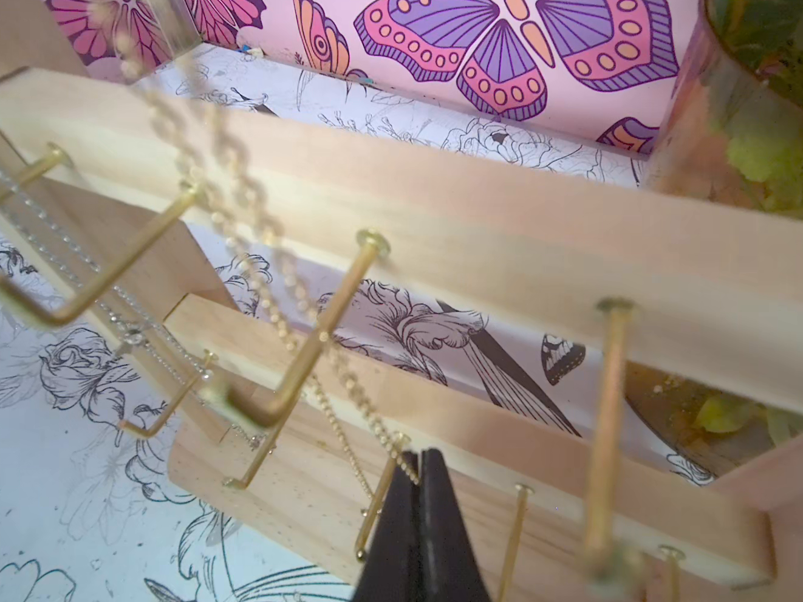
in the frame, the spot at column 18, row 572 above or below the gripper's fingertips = below
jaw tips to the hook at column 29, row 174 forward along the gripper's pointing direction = 2.2 cm
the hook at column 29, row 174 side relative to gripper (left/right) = left
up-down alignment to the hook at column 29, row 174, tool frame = up: 6.0 cm
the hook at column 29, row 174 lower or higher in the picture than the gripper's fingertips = higher
